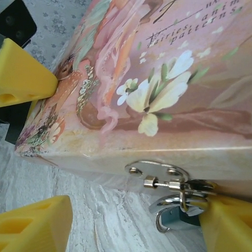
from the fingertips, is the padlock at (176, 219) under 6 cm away yes
